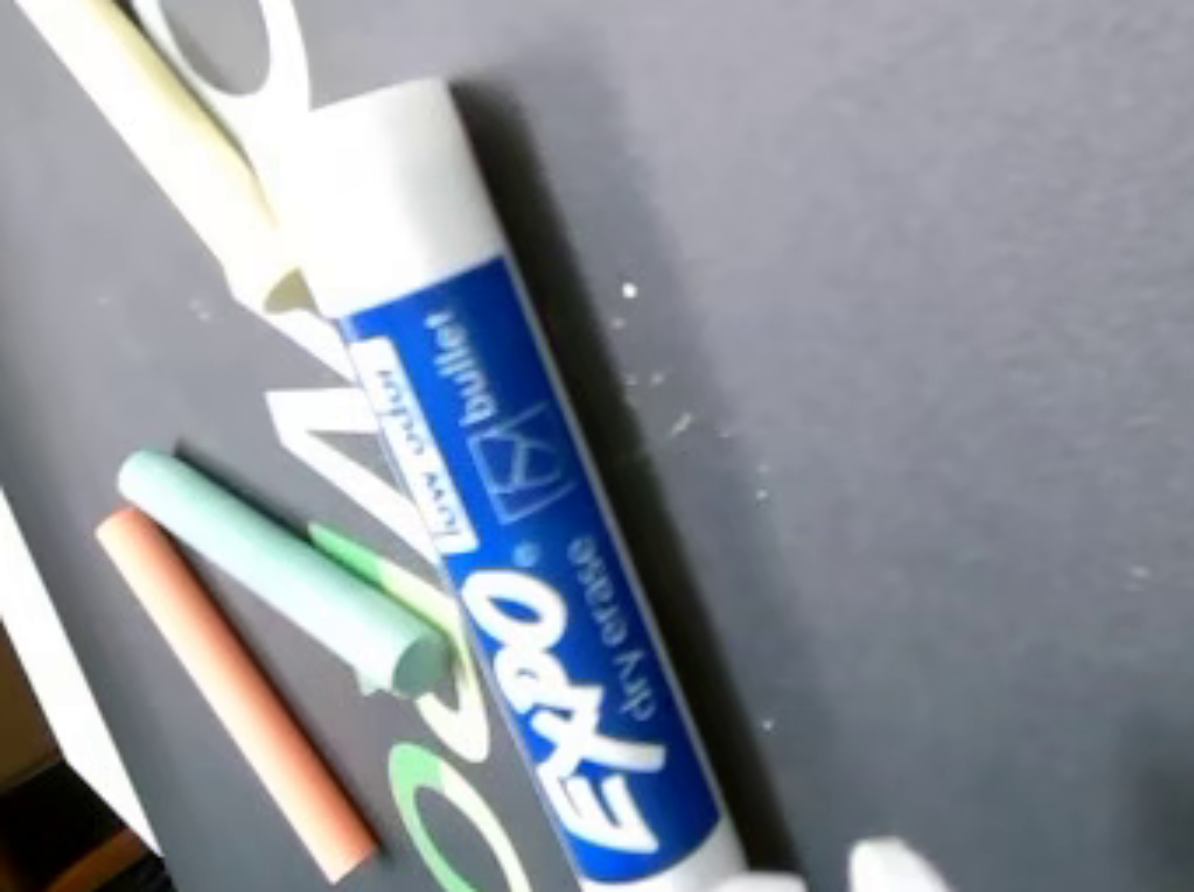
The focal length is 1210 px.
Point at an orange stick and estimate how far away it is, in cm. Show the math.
Position in the image: (159, 575)
Opposite edges: (116, 511), (356, 864)
Size in pixels = √((356 - 116)² + (864 - 511)²) = 427 px
Physical size ≈ 8.0 cm
Depth = focal length · physical size / size in pixels = 1210 · 8.0 / 427 = 22.7 cm
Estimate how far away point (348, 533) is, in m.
0.178
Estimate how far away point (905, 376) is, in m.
0.094
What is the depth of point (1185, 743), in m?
0.090
